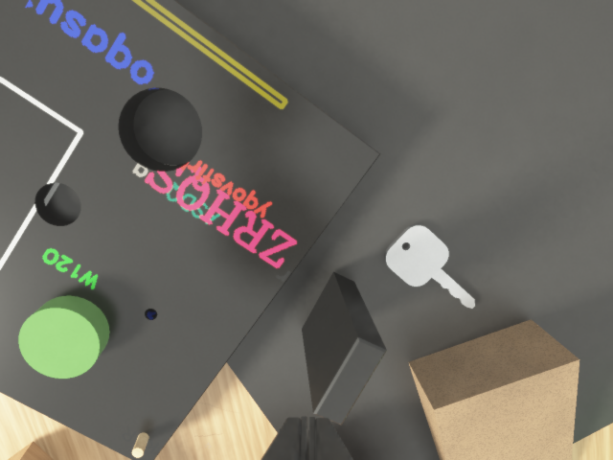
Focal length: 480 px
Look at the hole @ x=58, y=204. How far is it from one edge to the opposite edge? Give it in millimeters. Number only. 18
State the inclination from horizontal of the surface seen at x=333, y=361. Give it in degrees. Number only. 90
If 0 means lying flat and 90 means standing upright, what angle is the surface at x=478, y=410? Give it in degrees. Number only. 20
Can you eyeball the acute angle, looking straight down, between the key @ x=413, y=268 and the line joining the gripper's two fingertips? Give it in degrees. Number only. 41
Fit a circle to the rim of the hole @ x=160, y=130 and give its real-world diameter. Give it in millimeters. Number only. 32
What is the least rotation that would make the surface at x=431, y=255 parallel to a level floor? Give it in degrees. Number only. 0
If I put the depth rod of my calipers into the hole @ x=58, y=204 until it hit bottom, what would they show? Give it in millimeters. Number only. 8
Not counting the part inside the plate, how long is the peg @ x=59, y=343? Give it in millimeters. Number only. 12
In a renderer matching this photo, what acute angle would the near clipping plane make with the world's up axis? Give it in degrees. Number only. 75
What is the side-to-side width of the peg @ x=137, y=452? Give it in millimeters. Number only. 5
